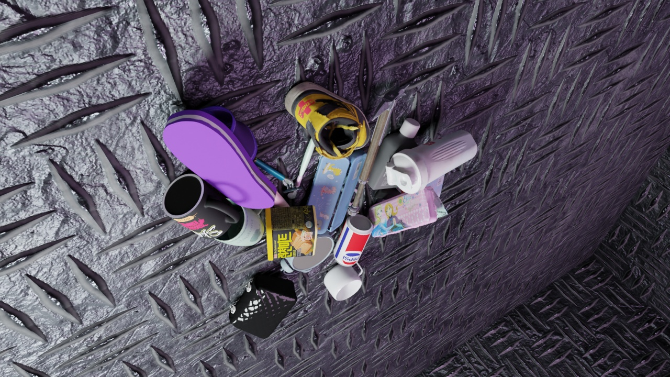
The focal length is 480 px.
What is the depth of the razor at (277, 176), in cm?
93.5
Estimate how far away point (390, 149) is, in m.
1.065
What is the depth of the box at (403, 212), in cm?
114.7
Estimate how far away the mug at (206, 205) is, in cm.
82.9
